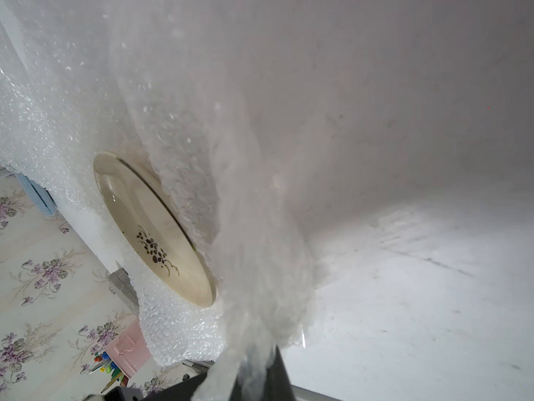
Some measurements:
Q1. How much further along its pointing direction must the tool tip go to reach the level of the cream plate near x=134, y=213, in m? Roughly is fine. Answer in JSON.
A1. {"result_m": 0.16}

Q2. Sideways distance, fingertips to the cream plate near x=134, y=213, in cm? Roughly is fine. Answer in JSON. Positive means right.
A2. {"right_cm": -13}

